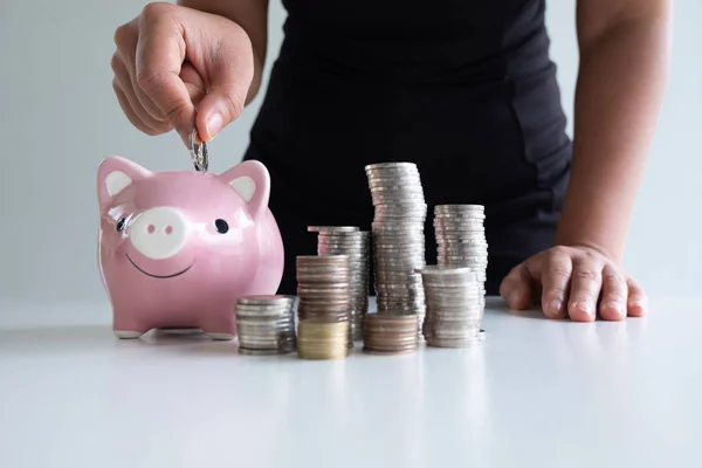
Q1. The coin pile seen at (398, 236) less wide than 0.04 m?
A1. yes

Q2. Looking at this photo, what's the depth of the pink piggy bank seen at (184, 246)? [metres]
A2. 0.573

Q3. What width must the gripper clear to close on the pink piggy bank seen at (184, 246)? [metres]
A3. 0.081

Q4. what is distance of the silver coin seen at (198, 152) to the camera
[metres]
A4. 0.624

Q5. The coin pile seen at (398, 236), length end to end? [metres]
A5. 0.077

